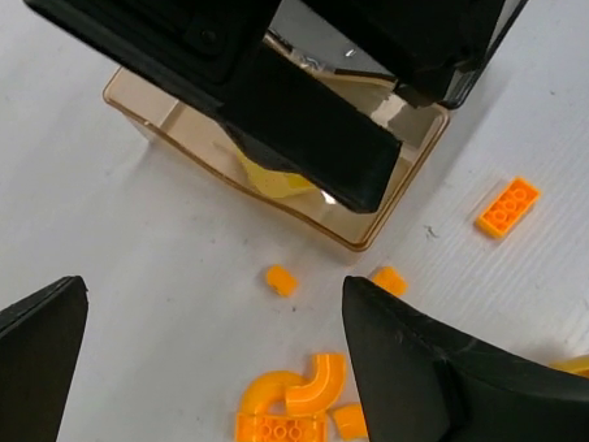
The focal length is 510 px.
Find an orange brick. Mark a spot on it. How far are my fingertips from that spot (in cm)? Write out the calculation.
Where the fingertips would meet: at (209, 287), depth ≈ 14.9 cm
Orange brick: at (519, 195), depth ≈ 27.2 cm
Forward = object depth − fingertip depth = 27.2 − 14.9 = 12.3 cm
Right of the fingertips ≈ 16.2 cm
Down from the fingertips ≈ -3.6 cm
Distance = √(forward² + right² + down²) = √(12.3² + 16.2² + (-3.6)²) = 20.7 cm
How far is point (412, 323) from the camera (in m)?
0.103
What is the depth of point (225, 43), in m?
0.110
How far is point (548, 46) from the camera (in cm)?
29.8
